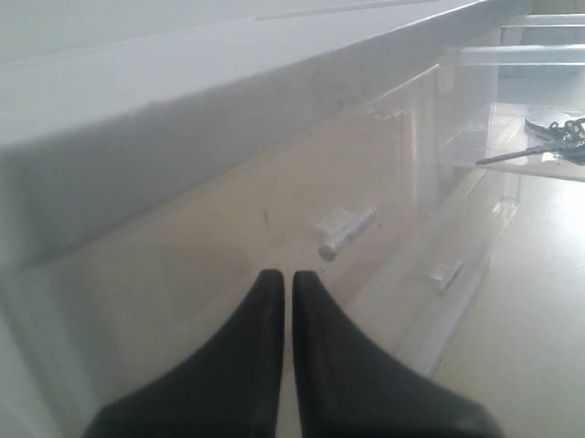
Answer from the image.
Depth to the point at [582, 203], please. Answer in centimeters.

49.7 cm

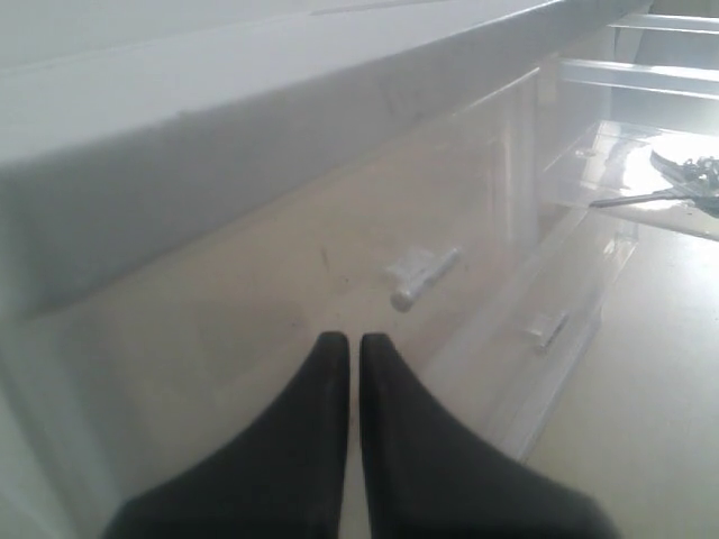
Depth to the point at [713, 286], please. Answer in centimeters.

43.5 cm

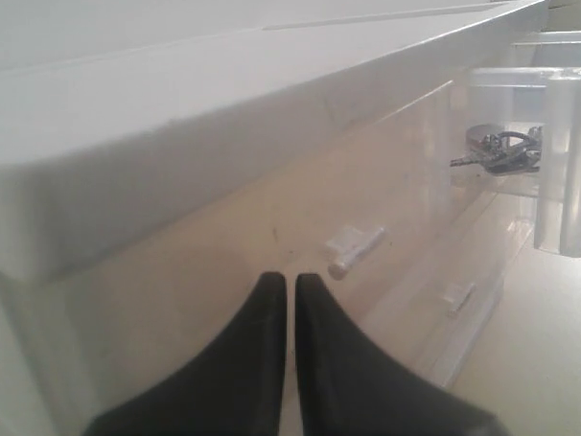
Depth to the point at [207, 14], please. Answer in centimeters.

39.9 cm

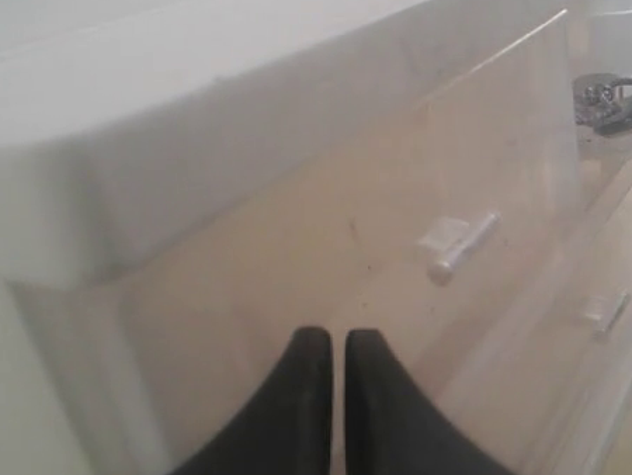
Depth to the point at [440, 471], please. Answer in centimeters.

7.1 cm

